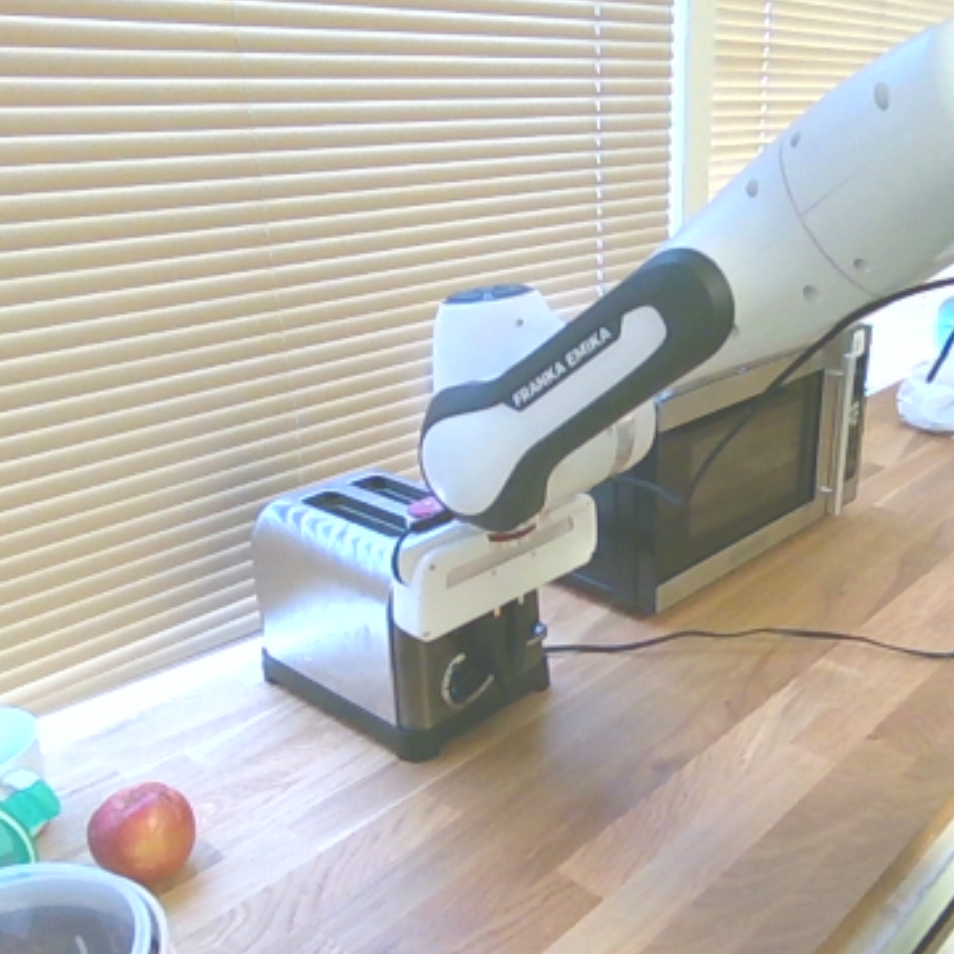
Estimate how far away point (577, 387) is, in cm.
61.6
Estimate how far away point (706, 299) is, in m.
0.563
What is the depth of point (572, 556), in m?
0.925
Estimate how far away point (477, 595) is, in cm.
85.3
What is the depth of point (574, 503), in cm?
88.9
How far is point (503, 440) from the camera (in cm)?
65.3
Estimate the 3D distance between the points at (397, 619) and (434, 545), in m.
0.069
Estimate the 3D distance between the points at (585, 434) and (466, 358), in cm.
17.5
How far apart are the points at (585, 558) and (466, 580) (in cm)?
13.6
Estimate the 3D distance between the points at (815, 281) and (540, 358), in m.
0.164
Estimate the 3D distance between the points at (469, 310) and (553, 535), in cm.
21.9
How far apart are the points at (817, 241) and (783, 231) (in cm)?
1.9
